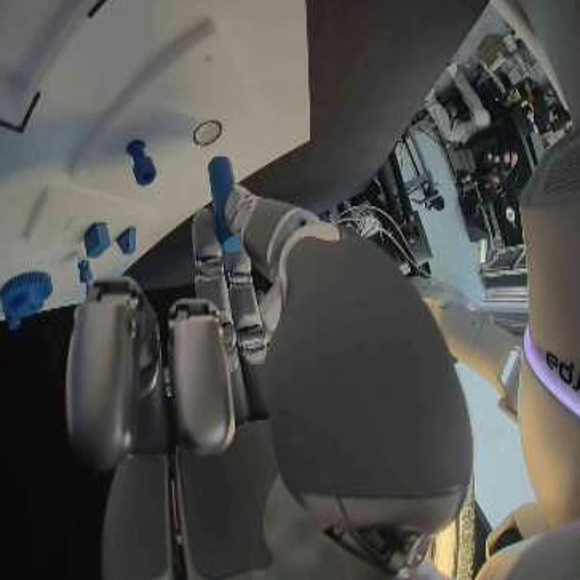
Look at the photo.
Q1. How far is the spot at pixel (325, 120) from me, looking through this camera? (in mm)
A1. 205 mm

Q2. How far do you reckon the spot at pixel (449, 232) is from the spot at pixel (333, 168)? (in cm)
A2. 260.9 cm

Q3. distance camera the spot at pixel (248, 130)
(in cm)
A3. 15.9 cm

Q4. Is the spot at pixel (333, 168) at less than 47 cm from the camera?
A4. yes

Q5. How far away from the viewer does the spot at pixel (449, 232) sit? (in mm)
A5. 2147 mm

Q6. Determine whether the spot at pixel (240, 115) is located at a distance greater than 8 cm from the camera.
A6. yes

